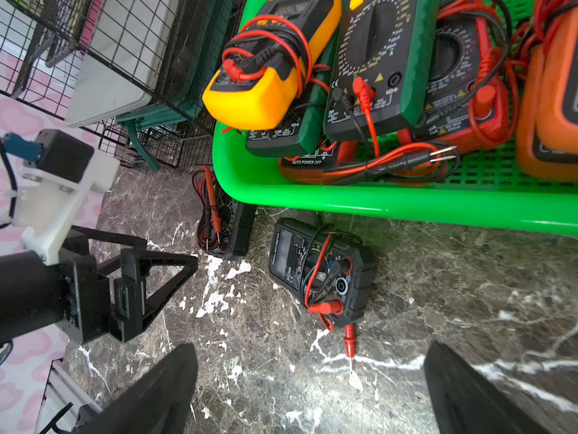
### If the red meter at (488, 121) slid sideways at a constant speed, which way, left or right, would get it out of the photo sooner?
right

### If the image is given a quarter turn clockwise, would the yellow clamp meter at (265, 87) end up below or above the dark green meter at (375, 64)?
above

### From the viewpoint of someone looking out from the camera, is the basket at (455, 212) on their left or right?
right

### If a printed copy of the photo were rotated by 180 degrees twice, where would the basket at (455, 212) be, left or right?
right

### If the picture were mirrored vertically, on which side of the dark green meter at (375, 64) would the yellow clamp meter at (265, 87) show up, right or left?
left

